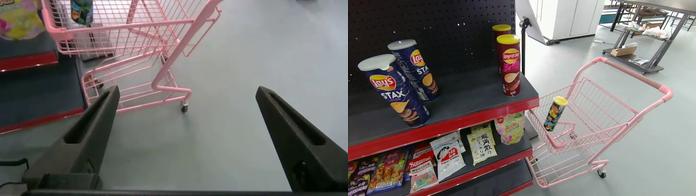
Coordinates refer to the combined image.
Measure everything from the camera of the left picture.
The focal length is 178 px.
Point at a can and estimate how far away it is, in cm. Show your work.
Location: (81, 11)
Edge pixels: (71, 12), (92, 12)
Size in pixels = 92 - 71 = 21 px
Real size ≈ 6.1 cm
Depth = focal length × real size / size in pixels = 178 × 6.1 / 21 = 51.7 cm
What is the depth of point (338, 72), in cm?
182.9
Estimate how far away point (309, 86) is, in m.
1.636
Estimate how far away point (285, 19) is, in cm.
195.2
